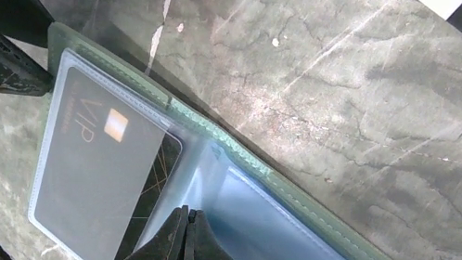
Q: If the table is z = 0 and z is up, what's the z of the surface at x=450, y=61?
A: 0 centimetres.
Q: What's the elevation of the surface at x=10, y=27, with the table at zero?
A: 2 centimetres.
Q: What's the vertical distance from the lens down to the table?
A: 12 centimetres.
